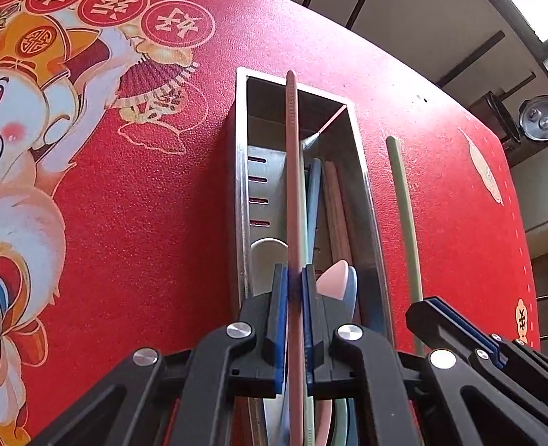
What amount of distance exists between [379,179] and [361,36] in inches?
41.36

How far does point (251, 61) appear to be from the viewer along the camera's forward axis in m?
0.249

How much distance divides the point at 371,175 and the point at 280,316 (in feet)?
0.677

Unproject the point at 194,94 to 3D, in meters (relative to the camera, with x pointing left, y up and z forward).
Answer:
(0.062, 0.096, 0.211)

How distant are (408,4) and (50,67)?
46.10 inches

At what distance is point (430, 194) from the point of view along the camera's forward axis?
299 mm

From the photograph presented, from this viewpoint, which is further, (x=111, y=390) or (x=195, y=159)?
(x=195, y=159)

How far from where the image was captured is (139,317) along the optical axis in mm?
150

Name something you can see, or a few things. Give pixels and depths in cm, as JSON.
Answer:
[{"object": "red printed table mat", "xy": [122, 211], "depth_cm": 16.4}, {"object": "pink chopstick", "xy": [292, 162], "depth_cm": 14.9}, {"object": "steel utensil box", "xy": [240, 162], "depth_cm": 16.2}, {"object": "green chopstick", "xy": [403, 202], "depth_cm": 16.4}]

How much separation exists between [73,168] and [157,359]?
14.5 centimetres

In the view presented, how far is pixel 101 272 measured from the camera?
14.9 cm

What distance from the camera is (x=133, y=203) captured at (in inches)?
6.64

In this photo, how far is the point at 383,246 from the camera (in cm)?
24.2

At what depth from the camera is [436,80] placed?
3.774ft

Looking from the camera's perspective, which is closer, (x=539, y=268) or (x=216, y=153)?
(x=216, y=153)

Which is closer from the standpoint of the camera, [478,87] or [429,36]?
[429,36]

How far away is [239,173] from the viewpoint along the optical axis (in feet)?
0.523

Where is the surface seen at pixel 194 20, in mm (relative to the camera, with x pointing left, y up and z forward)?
(80, 191, 237)
